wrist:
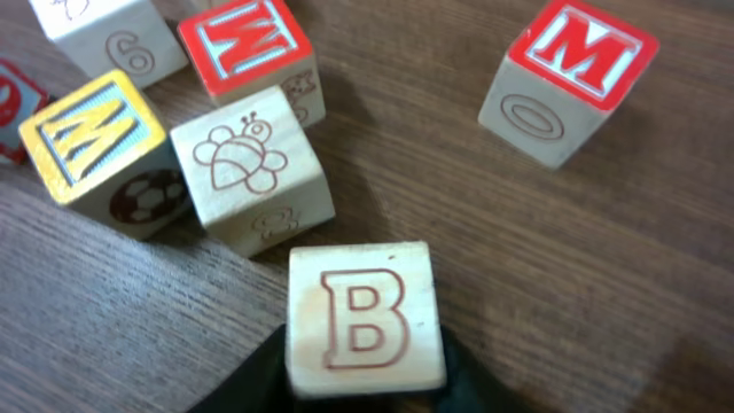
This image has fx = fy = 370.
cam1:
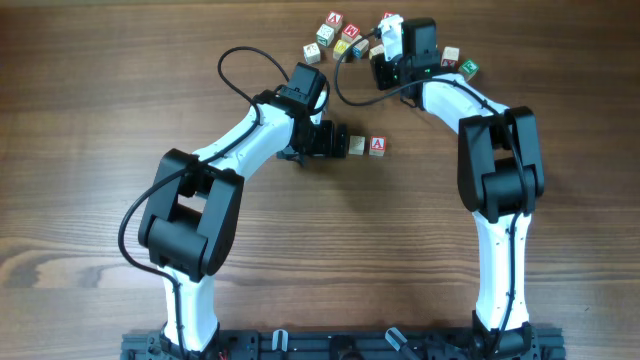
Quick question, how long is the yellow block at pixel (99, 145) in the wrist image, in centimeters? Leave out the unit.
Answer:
4
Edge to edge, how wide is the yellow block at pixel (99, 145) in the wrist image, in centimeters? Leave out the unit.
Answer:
3
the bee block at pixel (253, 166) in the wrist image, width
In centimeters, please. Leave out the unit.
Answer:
3
